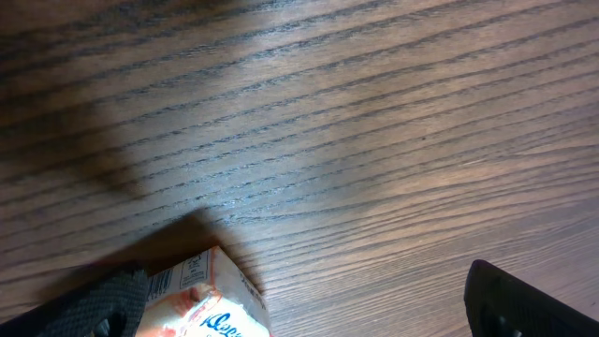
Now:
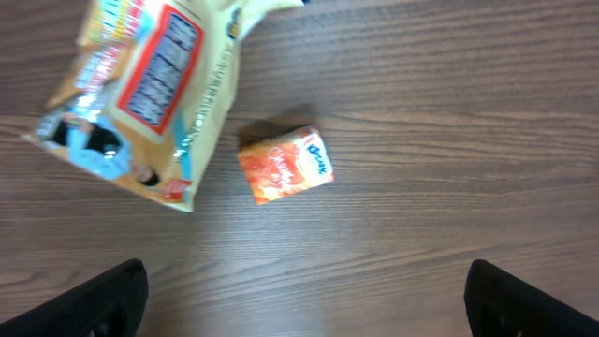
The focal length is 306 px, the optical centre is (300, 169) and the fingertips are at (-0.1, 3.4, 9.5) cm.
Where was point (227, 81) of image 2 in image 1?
out of view
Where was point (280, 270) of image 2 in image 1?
out of view
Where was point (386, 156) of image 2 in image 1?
[368, 252]
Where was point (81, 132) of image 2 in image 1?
out of view
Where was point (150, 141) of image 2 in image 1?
out of view
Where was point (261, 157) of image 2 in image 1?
out of view
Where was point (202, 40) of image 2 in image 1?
out of view
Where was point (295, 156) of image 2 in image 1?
out of view
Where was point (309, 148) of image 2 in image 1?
[205, 321]
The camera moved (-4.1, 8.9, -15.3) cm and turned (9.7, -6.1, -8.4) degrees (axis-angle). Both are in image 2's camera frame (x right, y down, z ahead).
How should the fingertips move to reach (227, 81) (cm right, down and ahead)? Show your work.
Same point in image 1: out of view, so can't triangulate
Depth ≈ 22.5 cm
Right of the camera = (x − centre x) × depth ÷ focal length = (227 − 300) × 22.5 ÷ 306 = -5.4 cm
Down from the camera = (y − centre y) × depth ÷ focal length = (81 − 169) × 22.5 ÷ 306 = -6.5 cm
Offset = (right, down, depth) − fingertips = (-5.4, -6.5, 22.5) − (-0.1, 3.4, 9.5) = (-5.3, -9.9, 13.0) cm
Between the fingers? no
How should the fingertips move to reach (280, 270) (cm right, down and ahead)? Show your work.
Same point in image 1: out of view, so can't triangulate
Depth ≈ 34.4 cm
Right of the camera = (x − centre x) × depth ÷ focal length = (280 − 300) × 34.4 ÷ 306 = -2.2 cm
Down from the camera = (y − centre y) × depth ÷ focal length = (270 − 169) × 34.4 ÷ 306 = 11.4 cm
Offset = (right, down, depth) − fingertips = (-2.2, 11.4, 34.4) − (-0.1, 3.4, 9.5) = (-2.1, 8.0, 24.9) cm
Between the fingers? no
